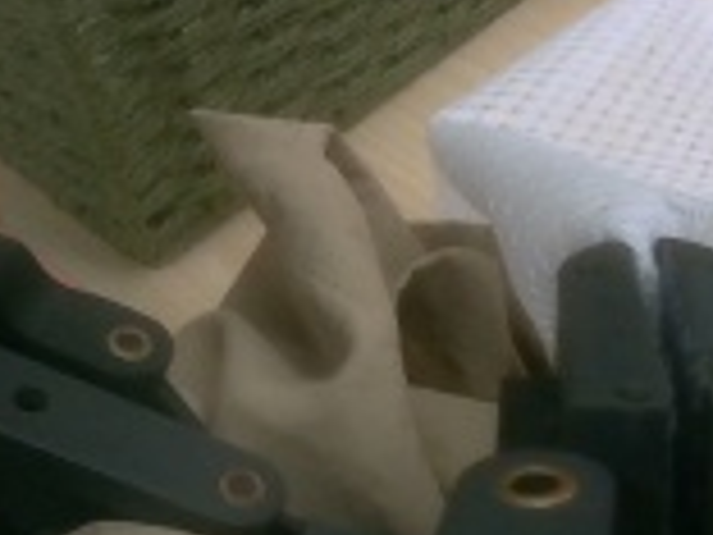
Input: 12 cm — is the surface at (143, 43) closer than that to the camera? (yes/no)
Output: no
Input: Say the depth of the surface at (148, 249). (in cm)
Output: Roughly 32.8 cm.
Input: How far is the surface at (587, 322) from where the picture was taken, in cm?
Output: 8.6 cm.
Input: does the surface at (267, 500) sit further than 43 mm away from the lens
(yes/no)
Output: yes
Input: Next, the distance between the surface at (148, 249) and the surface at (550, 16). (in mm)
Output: ~187 mm
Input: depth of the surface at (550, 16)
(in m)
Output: Depth: 0.400 m.
